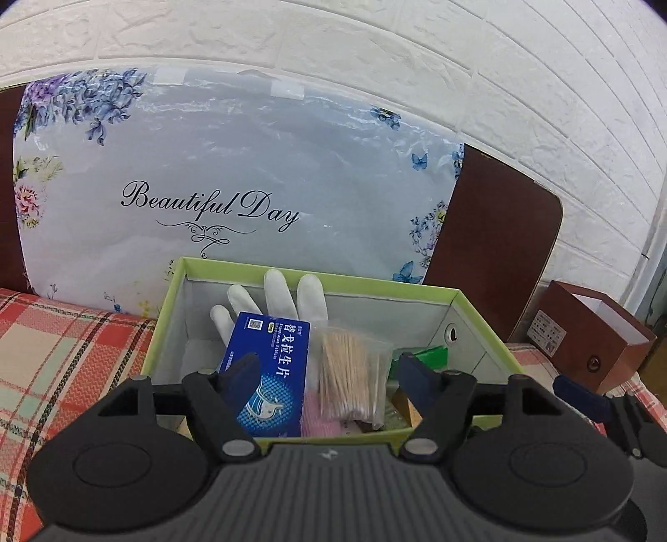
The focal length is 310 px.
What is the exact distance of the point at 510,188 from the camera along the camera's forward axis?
313 millimetres

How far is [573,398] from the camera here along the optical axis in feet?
0.526

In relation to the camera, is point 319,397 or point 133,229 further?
point 133,229

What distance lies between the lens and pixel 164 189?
0.808 ft

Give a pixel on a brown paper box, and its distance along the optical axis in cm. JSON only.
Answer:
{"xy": [592, 334], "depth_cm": 32.4}

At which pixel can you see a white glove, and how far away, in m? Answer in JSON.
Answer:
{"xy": [275, 292], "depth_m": 0.252}

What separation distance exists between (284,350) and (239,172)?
0.158 m

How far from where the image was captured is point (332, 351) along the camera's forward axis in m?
0.228

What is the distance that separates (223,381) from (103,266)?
270 millimetres

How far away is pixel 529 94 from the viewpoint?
10.88 inches

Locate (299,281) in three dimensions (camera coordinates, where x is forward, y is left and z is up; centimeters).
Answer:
(26.1, 2.4, 0.0)

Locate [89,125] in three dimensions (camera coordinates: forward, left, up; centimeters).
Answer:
(19.5, 22.4, 14.6)

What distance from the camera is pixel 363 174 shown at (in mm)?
277

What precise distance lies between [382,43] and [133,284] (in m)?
0.358

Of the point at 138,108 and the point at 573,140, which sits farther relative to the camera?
the point at 573,140

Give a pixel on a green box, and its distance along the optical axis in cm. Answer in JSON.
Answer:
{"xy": [479, 328], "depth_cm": 27.7}

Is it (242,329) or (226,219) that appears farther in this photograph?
(226,219)

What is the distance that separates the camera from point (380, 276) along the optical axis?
1.095 ft

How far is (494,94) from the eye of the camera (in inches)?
10.80

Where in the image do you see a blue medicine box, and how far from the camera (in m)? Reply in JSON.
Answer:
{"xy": [271, 367], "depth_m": 0.196}

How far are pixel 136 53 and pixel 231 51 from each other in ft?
0.324
